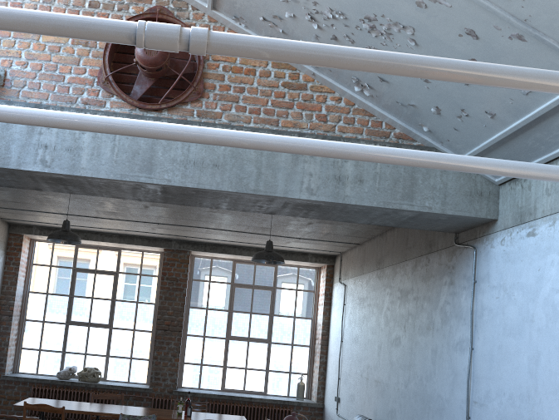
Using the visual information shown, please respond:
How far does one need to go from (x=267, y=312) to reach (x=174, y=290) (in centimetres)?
223

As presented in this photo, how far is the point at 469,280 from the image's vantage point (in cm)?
803

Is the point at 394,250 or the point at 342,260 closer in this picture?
the point at 394,250

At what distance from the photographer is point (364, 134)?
7.55 meters

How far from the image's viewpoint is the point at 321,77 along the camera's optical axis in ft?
24.4

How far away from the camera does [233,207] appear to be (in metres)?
8.05

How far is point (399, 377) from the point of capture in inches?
400

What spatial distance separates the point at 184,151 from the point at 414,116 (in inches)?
88.1

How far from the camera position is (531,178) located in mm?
4180

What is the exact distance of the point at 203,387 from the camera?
1569 cm

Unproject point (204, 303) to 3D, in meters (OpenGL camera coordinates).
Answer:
(-1.63, -2.03, -15.99)

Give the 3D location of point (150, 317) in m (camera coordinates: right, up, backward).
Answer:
(-2.79, -2.32, -15.79)

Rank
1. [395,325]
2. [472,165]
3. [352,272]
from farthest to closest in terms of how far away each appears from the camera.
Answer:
[352,272] → [395,325] → [472,165]

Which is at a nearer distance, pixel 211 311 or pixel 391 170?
pixel 391 170

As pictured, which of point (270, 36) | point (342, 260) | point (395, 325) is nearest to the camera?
point (270, 36)

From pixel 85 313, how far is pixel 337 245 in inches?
226

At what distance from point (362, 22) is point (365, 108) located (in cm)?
157

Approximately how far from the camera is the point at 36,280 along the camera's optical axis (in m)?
15.6

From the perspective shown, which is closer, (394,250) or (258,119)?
(258,119)

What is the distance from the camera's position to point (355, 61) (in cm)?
276

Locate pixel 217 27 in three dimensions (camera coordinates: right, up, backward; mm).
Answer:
(-638, 1854, -7534)

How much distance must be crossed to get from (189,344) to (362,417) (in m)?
5.92

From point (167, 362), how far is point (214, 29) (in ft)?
29.7
